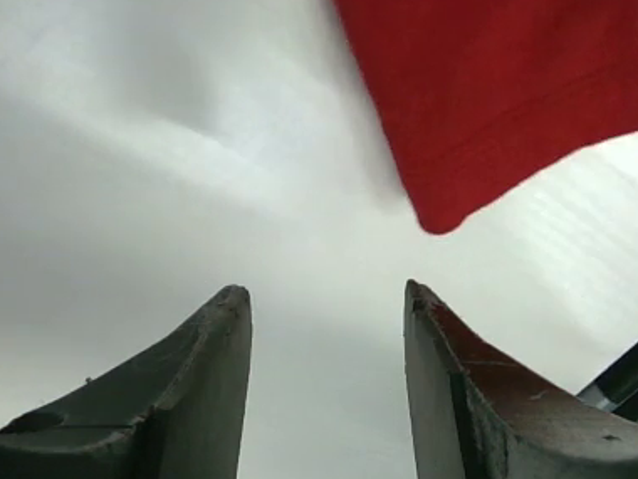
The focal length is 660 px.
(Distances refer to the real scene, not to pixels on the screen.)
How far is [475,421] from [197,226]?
0.128 meters

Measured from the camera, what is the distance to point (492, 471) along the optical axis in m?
0.068

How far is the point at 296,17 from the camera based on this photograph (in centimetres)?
16.1

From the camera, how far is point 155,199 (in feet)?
0.599

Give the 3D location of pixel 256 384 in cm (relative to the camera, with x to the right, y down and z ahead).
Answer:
(-2.3, 5.2, 23.8)

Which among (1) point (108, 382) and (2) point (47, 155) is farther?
(2) point (47, 155)

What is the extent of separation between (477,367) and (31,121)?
125mm

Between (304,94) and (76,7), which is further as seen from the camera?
(304,94)

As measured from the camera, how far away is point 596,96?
0.631ft

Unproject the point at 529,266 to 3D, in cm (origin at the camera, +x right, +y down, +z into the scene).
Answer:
(7.5, 0.9, 23.4)

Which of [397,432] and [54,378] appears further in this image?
[397,432]

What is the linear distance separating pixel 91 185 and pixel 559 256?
160 millimetres

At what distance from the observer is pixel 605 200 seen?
0.731 feet

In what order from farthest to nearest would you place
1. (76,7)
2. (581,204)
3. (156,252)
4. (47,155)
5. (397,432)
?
(397,432)
(581,204)
(156,252)
(47,155)
(76,7)

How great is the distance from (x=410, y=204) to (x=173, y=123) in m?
0.077

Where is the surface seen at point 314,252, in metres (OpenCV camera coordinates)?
(-0.001, 0.004, 0.207)

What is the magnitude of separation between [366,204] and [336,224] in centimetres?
1.1

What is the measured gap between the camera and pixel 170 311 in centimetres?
20.8

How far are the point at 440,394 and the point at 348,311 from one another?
0.128m

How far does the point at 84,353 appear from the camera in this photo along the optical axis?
211 mm

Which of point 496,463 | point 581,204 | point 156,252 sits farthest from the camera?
point 581,204

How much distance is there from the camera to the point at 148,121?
168 mm

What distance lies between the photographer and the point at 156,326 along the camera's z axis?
0.692 feet
